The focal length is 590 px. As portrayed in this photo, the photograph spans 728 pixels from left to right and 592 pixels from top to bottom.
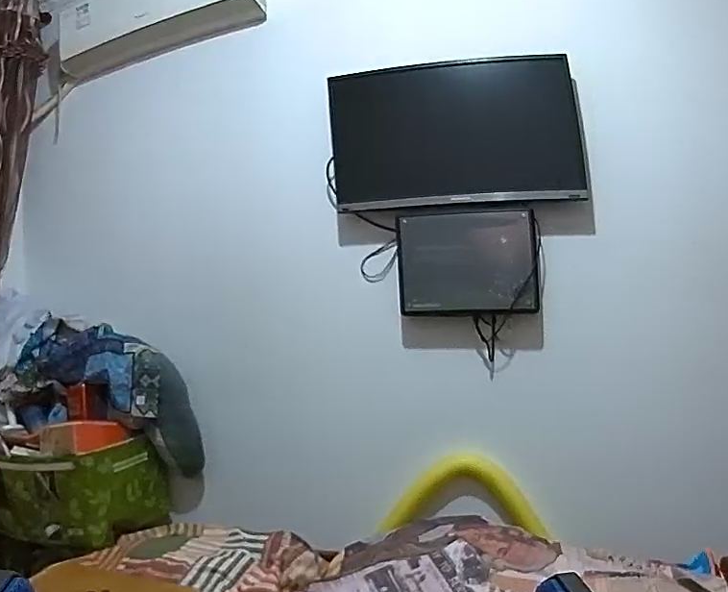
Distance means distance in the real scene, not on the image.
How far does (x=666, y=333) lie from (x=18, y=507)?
2037mm

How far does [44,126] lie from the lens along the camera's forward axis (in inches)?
84.59

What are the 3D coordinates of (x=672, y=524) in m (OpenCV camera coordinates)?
(0.946, 0.617, 1.501)

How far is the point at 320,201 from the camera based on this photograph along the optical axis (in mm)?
1820

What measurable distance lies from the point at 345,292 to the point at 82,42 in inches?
55.59

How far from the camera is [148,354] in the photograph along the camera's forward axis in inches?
70.20

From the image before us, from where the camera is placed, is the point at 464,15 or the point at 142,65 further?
the point at 142,65

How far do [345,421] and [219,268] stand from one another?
0.641m

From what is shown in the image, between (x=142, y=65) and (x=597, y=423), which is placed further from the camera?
(x=142, y=65)

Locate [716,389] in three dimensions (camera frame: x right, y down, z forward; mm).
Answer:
(1034, 212, 1490)

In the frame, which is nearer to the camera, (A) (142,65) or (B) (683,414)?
(B) (683,414)

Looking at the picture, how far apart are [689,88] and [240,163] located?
144.0 centimetres

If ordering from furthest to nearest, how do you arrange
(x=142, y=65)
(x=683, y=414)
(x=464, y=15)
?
(x=142, y=65) > (x=464, y=15) > (x=683, y=414)

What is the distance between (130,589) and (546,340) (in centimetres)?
125.4

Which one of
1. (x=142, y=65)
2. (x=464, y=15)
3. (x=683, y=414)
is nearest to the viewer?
(x=683, y=414)

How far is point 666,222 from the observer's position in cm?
154.7

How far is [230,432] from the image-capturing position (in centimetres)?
186.9

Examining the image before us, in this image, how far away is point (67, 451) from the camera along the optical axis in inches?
60.03

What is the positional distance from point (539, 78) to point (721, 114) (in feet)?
1.892

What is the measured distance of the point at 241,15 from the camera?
1883 millimetres

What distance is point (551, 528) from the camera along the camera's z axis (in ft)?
5.249

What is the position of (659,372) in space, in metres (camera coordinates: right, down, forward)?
(0.850, 0.177, 1.540)

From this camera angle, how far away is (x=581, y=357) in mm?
1604
